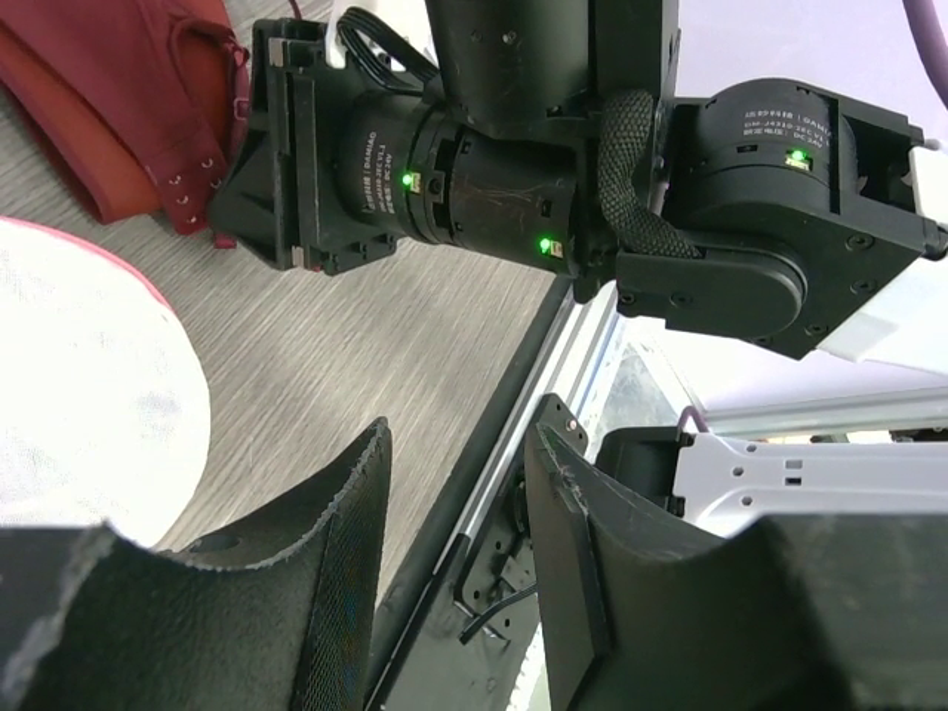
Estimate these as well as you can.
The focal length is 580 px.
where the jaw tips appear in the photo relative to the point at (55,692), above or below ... Above.
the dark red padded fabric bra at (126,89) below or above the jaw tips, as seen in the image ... Above.
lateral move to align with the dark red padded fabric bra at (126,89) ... 0.152 meters to the left.
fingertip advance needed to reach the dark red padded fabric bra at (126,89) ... 0.178 meters.
